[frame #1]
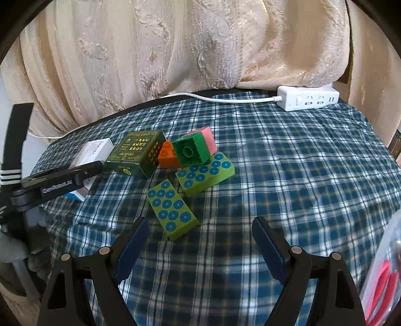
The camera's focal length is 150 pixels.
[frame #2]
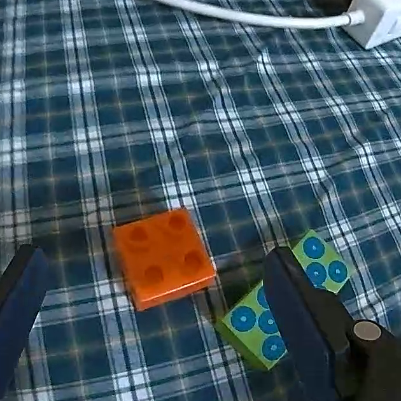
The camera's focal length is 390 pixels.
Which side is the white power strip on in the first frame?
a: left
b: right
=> b
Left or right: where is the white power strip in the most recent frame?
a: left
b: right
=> b
